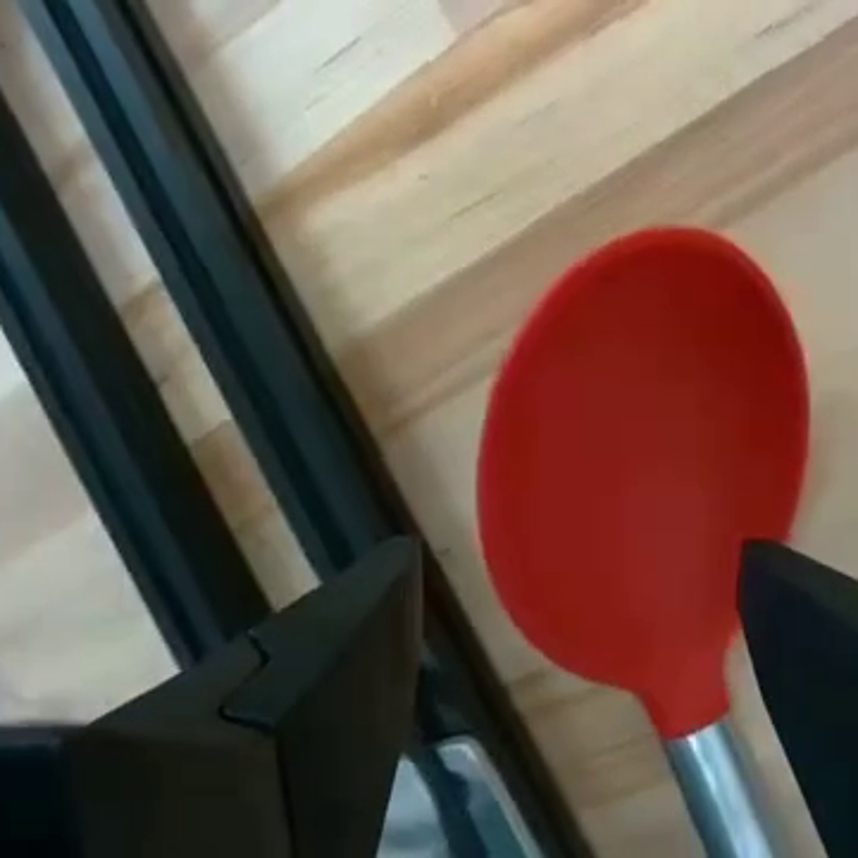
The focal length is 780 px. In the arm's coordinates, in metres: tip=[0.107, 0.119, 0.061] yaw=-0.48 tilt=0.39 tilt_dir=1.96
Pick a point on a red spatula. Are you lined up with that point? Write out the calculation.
Red spatula: at (644, 465)
Spot straight below the gripper: (633, 512)
Error right in the image ≈ 0.002 m
Error up in the image ≈ 0.009 m
Image right, in the arm's axes = (cos(yaw), sin(yaw)) = (cos(-0.48), sin(-0.48)) = (0.887, -0.462)
Image up, in the arm's axes = (-sin(yaw), cos(yaw)) = (0.462, 0.887)
Move = error right × image right + error up × image up = 0.002 × (0.887, -0.462) + 0.009 × (0.462, 0.887) = (0.006, 0.007) m
New position = tip + move = (0.107, 0.119) + (0.006, 0.007) = (0.113, 0.126) m
Length of the move = √(0.006² + 0.007²) = 0.009 m
Lined up (within 0.02 m)? 0.009 < 0.02, so yes
